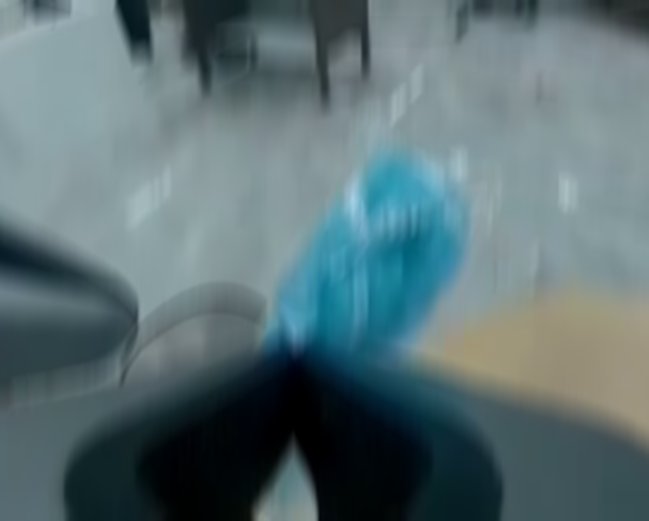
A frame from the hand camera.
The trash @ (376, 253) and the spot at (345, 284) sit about 1.4 cm from each other.
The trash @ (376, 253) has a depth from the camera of 11.8 cm.
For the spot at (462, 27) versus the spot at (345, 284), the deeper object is the spot at (462, 27).
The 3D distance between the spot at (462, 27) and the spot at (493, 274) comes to 187.5 cm.
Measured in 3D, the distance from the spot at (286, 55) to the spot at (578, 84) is 152.0 cm.
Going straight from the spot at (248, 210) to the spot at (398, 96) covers 82.0 cm.
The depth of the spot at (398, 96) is 135.2 cm.
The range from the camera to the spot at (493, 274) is 79.4 cm.
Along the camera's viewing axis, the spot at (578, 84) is 129.5 cm out.
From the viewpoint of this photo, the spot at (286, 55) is 179.5 cm away.
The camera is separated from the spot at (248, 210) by 100.6 cm.
